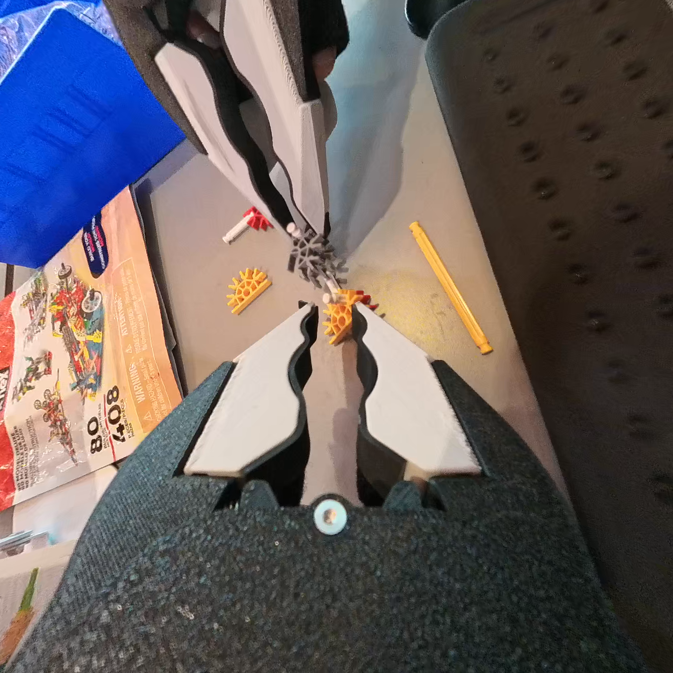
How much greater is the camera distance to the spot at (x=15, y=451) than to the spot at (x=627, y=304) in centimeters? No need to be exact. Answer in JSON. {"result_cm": 18}
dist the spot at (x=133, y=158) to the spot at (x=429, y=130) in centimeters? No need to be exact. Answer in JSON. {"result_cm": 27}
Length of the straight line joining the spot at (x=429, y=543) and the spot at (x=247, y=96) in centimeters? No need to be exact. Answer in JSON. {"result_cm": 21}
